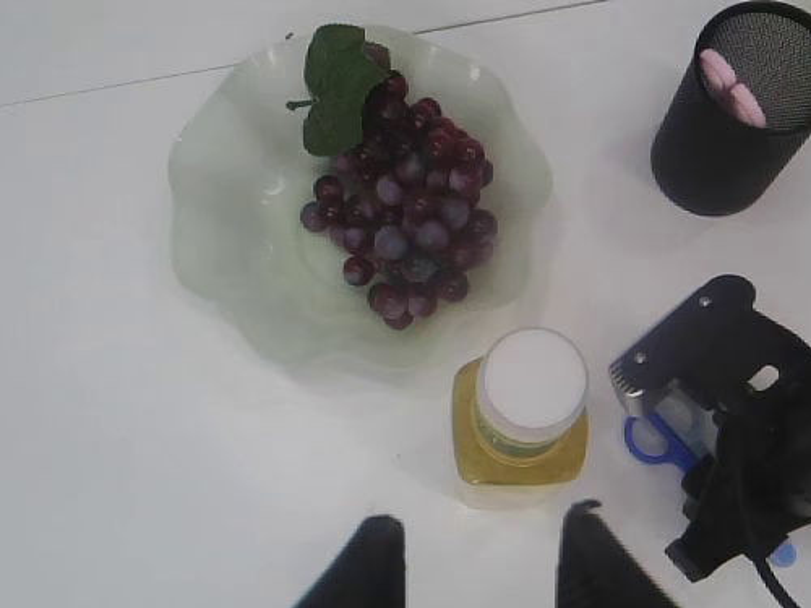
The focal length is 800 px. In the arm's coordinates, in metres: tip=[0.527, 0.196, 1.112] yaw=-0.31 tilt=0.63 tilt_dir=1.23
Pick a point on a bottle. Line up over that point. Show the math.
Bottle: at (519, 398)
Spot straight below the gripper: (457, 574)
Error right in the picture ≈ 0.019 m
Error up in the picture ≈ 0.060 m
Picture right, in the arm's axes = (cos(yaw), sin(yaw)) = (cos(-0.31), sin(-0.31)) = (0.952, -0.305)
Picture up, in the arm's axes = (-sin(yaw), cos(yaw)) = (0.305, 0.952)
Move = error right · picture right + error up · picture up = 0.019 · (0.952, -0.305) + 0.060 · (0.305, 0.952) = (0.036, 0.051) m
Target = tip + move = (0.527, 0.196) + (0.036, 0.051) = (0.563, 0.247) m
Distance to move = √(0.036² + 0.051²) = 0.062 m
Lined up already (within 0.02 m)? 0.062 ≥ 0.02, so no
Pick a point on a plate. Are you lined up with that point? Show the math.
Plate: at (242, 174)
Spot straight below the gripper: (457, 574)
Error right in the picture ≈ -0.137 m
Error up in the picture ≈ 0.238 m
Picture right, in the arm's axes = (cos(yaw), sin(yaw)) = (cos(-0.31), sin(-0.31)) = (0.952, -0.305)
Picture up, in the arm's axes = (-sin(yaw), cos(yaw)) = (0.305, 0.952)
Move = error right · picture right + error up · picture up = -0.137 · (0.952, -0.305) + 0.238 · (0.305, 0.952) = (-0.058, 0.268) m
Target = tip + move = (0.527, 0.196) + (-0.058, 0.268) = (0.469, 0.464) m
Distance to move = √((-0.058)² + 0.268²) = 0.274 m
Lined up (within 0.02 m)? 0.274 ≥ 0.02, so no
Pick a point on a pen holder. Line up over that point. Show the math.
Pen holder: at (764, 80)
Spot straight below the gripper: (457, 574)
Error right in the picture ≈ 0.167 m
Error up in the picture ≈ 0.270 m
Picture right, in the arm's axes = (cos(yaw), sin(yaw)) = (cos(-0.31), sin(-0.31)) = (0.952, -0.305)
Picture up, in the arm's axes = (-sin(yaw), cos(yaw)) = (0.305, 0.952)
Move = error right · picture right + error up · picture up = 0.167 · (0.952, -0.305) + 0.270 · (0.305, 0.952) = (0.241, 0.206) m
Target = tip + move = (0.527, 0.196) + (0.241, 0.206) = (0.768, 0.402) m
Distance to move = √(0.241² + 0.206²) = 0.317 m
Lined up already (within 0.02 m)? 0.317 ≥ 0.02, so no
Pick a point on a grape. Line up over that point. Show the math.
Grape: at (313, 222)
Spot straight below the gripper: (457, 574)
Error right in the picture ≈ -0.092 m
Error up in the picture ≈ 0.208 m
Picture right, in the arm's axes = (cos(yaw), sin(yaw)) = (cos(-0.31), sin(-0.31)) = (0.952, -0.305)
Picture up, in the arm's axes = (-sin(yaw), cos(yaw)) = (0.305, 0.952)
Move = error right · picture right + error up · picture up = -0.092 · (0.952, -0.305) + 0.208 · (0.305, 0.952) = (-0.024, 0.226) m
Target = tip + move = (0.527, 0.196) + (-0.024, 0.226) = (0.503, 0.422) m
Distance to move = √((-0.024)² + 0.226²) = 0.227 m
Lined up already (within 0.02 m)? 0.227 ≥ 0.02, so no
